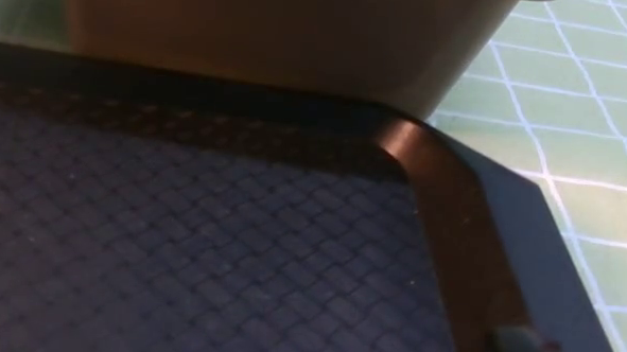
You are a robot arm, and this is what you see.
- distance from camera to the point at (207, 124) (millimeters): 396
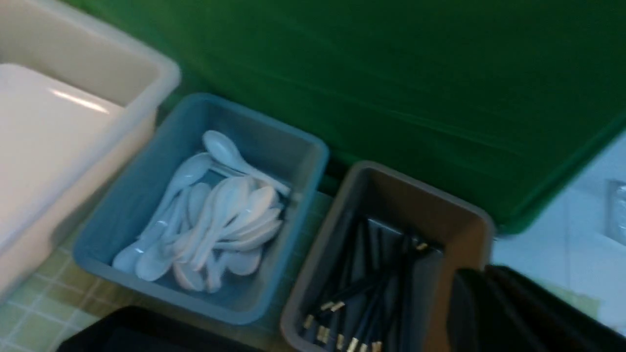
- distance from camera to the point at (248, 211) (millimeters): 616
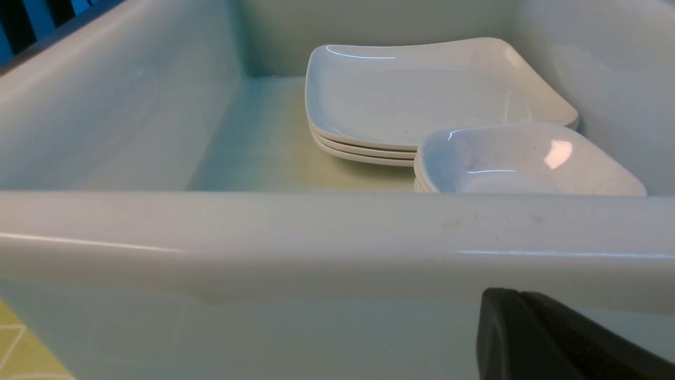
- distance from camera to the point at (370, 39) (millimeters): 567
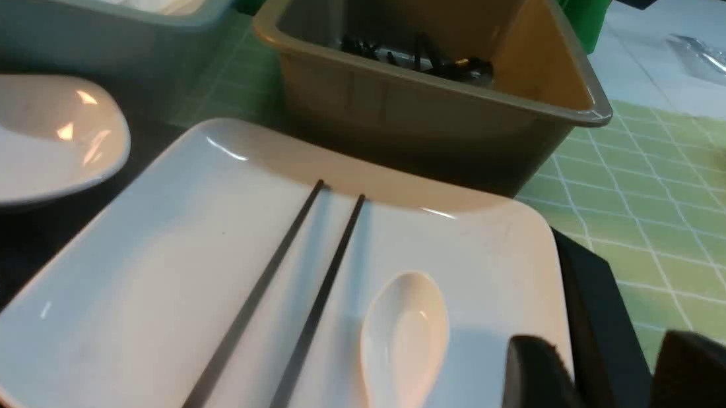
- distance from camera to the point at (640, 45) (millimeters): 829
